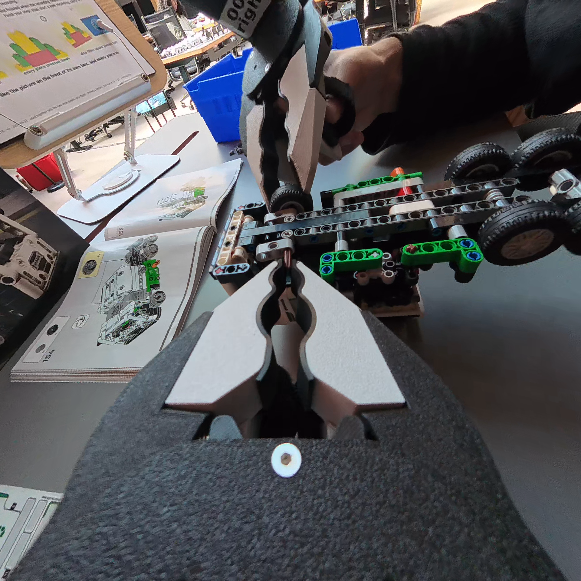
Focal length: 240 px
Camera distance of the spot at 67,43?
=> about 13.7 inches
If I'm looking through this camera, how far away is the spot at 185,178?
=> about 17.5 inches
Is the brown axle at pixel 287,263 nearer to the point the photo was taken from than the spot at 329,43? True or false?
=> true
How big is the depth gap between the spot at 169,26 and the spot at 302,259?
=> about 115.2 inches
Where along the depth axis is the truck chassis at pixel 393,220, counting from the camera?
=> about 5.2 inches
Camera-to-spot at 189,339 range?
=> about 3.3 inches
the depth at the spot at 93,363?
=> about 9.0 inches
